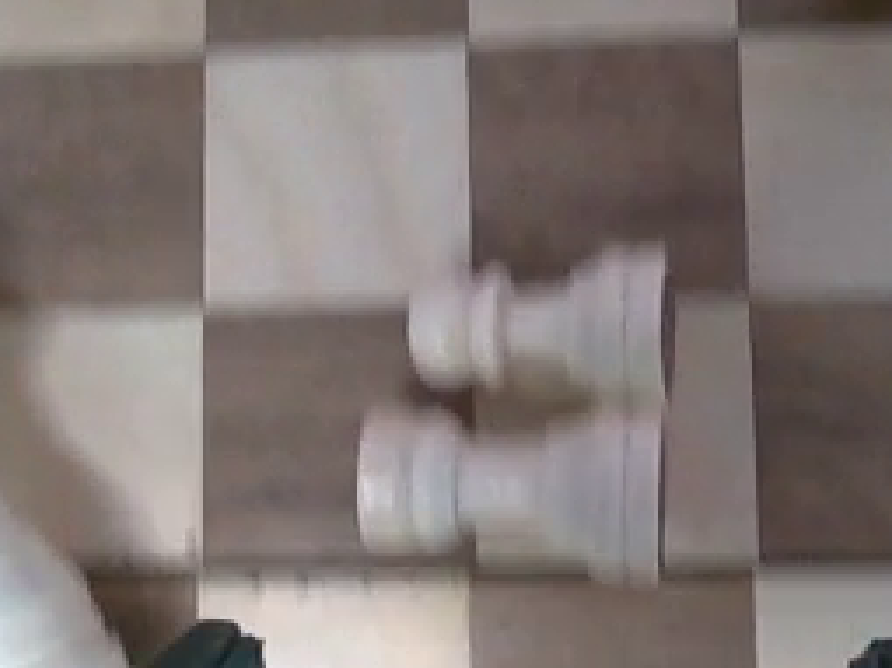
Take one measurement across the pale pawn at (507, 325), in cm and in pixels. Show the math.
Real size ≈ 2.8 cm
Endpoints: (411, 325), (666, 325)
Size in the image = 666 - 411 = 255 px
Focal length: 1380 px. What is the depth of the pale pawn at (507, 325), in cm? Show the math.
Depth = focal length · real size / size in the image = 1380 · 2.8 / 255 = 15.2 cm
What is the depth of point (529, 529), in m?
0.14
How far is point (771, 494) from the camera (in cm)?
14.8
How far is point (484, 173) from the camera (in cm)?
15.5
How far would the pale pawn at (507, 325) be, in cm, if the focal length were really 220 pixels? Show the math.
Depth = focal length · real size / size in the image = 220 · 2.8 / 255 = 2.4 cm
